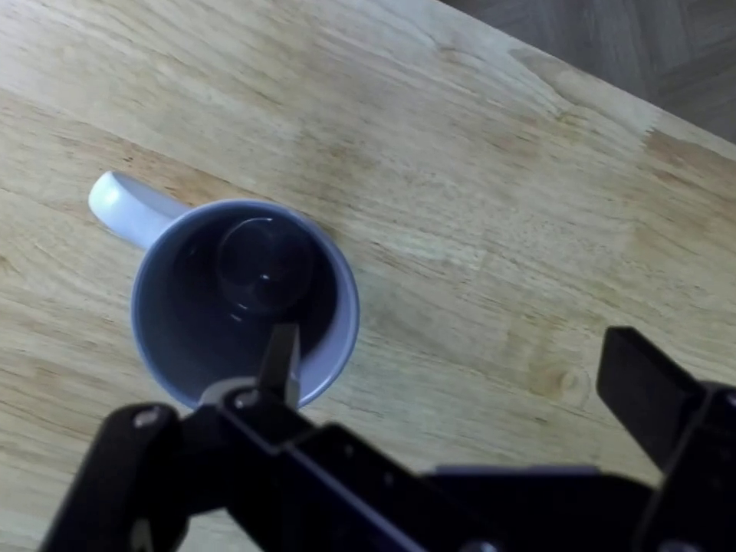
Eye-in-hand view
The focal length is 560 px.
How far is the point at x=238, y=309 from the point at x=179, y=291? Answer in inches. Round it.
3 inches
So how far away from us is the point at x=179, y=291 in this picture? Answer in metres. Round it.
0.25 metres
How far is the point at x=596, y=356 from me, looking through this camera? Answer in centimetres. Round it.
37 centimetres
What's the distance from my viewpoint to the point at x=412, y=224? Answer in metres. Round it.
0.34 metres
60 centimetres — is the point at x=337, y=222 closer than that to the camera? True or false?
true
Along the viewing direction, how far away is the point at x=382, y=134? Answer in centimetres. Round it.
33 centimetres
